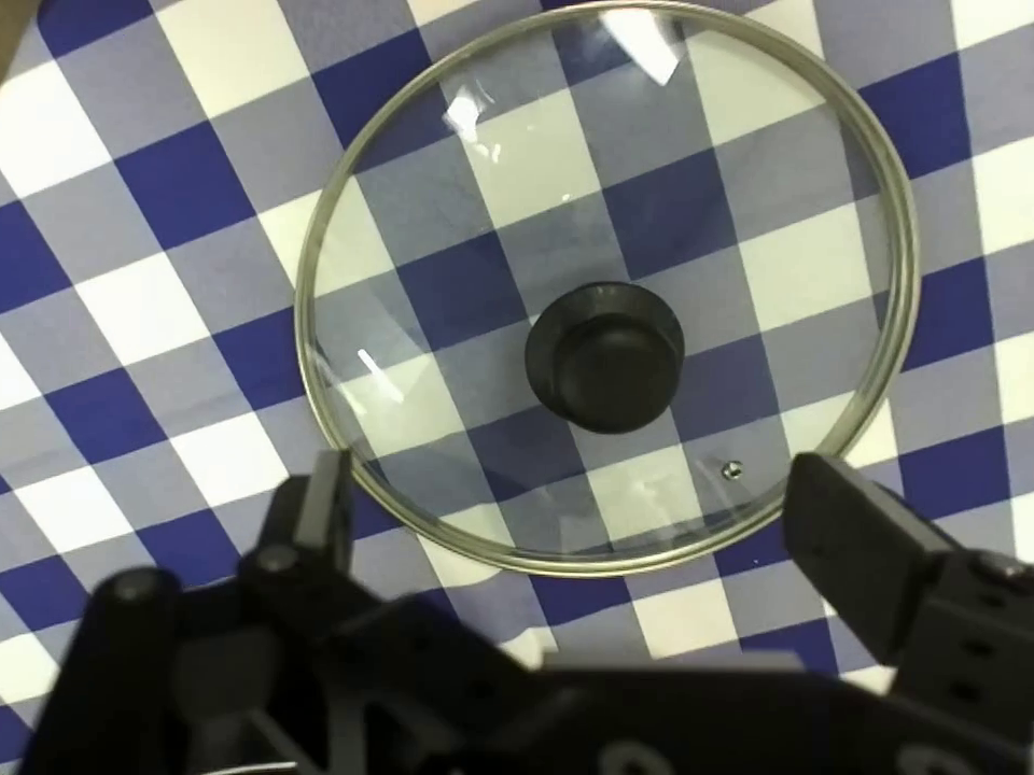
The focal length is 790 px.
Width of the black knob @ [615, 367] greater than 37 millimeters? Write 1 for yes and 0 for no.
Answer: 1
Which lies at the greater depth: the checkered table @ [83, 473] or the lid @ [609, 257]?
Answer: Ranking the checkered table @ [83, 473] and the lid @ [609, 257] by depth, the farther comes out as the checkered table.
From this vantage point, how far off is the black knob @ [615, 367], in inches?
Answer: The distance from the camera to the black knob @ [615, 367] is 10.8 inches.
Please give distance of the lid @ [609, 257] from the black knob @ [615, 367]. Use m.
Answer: A straight line from the lid @ [609, 257] to the black knob @ [615, 367] would be 0.061 meters long.
